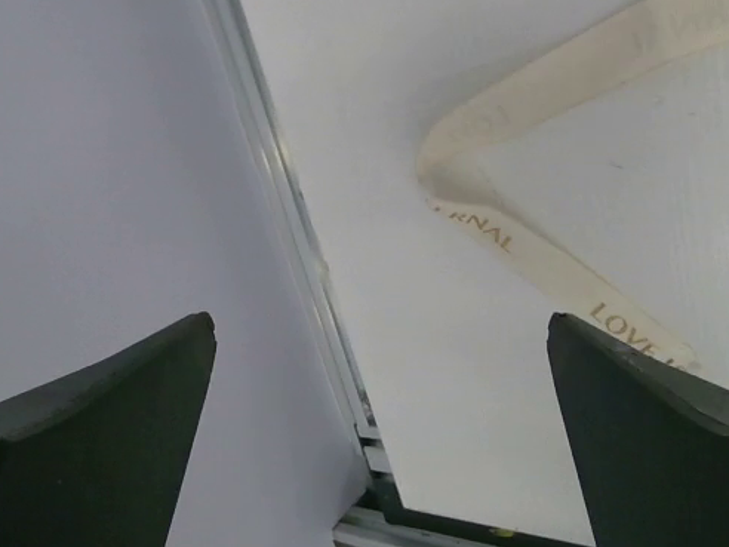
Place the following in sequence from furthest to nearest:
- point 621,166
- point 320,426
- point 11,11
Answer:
point 320,426
point 11,11
point 621,166

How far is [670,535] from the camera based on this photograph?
0.280 feet

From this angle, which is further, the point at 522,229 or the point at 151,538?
the point at 522,229

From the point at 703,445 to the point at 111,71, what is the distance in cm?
34.7

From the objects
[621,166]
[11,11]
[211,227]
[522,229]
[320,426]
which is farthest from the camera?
[320,426]

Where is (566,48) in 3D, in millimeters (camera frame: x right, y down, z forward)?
(80, -89, 223)

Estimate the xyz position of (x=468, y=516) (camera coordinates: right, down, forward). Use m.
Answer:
(0.066, 0.154, 0.369)

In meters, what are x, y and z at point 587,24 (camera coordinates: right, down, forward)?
(0.086, -0.096, 0.217)

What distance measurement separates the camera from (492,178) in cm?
26.6

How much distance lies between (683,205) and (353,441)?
32.2cm

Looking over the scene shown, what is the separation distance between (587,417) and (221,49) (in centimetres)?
33.8

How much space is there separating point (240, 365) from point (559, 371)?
296mm

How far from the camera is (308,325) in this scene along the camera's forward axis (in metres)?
0.44

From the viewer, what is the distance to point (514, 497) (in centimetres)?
34.0

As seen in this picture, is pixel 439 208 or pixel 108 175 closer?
pixel 439 208

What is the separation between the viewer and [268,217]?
41.7 cm

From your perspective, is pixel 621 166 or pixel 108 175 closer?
pixel 621 166

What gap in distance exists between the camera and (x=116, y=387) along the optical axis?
0.320ft

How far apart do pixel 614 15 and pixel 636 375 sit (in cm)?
16.7

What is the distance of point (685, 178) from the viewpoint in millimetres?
221

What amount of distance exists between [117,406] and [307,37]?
0.24 meters

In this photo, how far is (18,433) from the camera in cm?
7.5

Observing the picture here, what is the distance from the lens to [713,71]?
20.1cm
